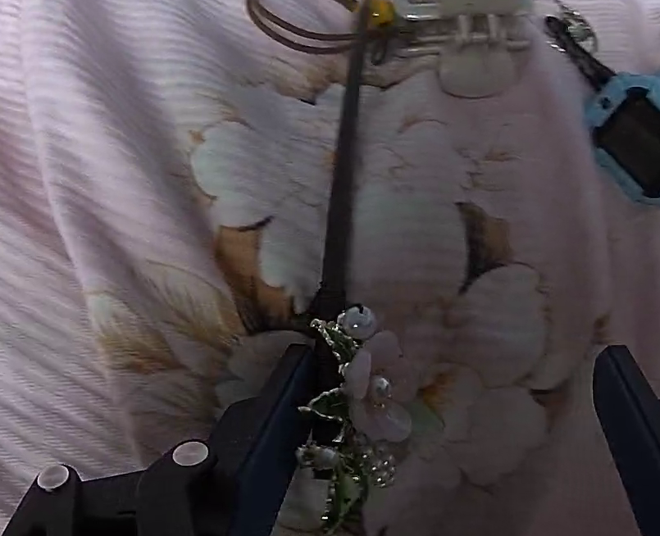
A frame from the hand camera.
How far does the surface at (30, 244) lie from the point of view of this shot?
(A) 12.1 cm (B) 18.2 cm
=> (A)
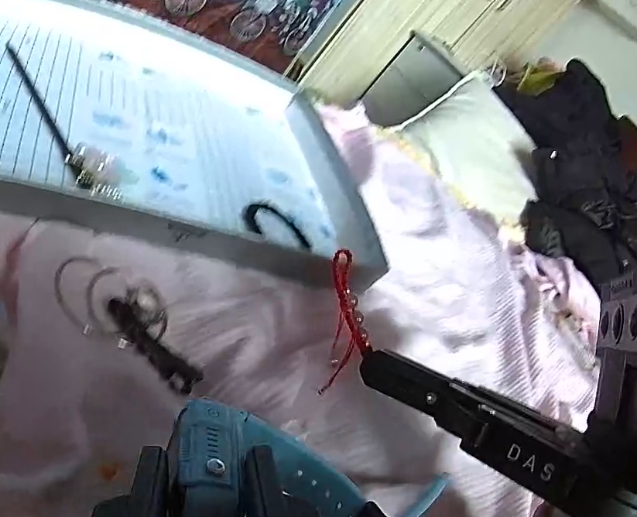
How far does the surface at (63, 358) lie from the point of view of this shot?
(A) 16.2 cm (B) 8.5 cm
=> (A)
